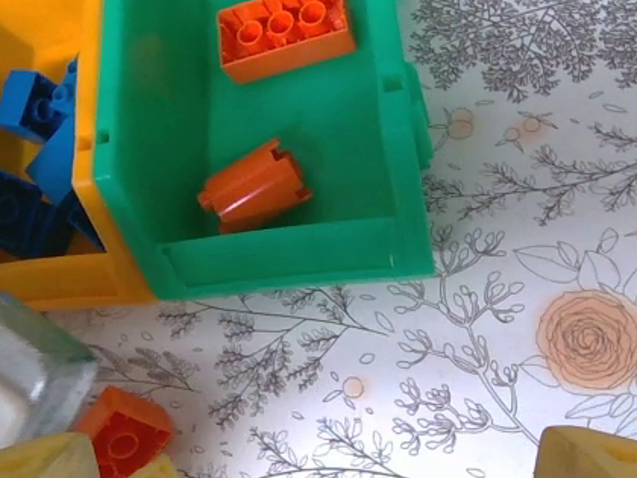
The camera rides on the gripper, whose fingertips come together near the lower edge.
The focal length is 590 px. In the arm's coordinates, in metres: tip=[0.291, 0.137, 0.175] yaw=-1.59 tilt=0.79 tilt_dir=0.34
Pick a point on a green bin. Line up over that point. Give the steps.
Green bin: at (290, 266)
Spot straight below the gripper: (447, 426)
Offset right in the image ≈ -0.052 m
Offset up in the image ≈ 0.062 m
Image right, in the arm's axes = (cos(yaw), sin(yaw)) = (cos(-1.59), sin(-1.59)) = (-0.019, -1.000)
Image up, in the arm's axes = (-sin(yaw), cos(yaw)) = (1.000, -0.019)
Move = offset right · image right + offset up · image up = -0.052 · (-0.019, -1.000) + 0.062 · (1.000, -0.019) = (0.063, 0.051) m
Goal = tip + move = (0.291, 0.137) + (0.063, 0.051) = (0.354, 0.188) m
Length of the move = √(0.063² + 0.051²) = 0.081 m
Already lined up (within 0.02 m)? 0.081 ≥ 0.02, so no
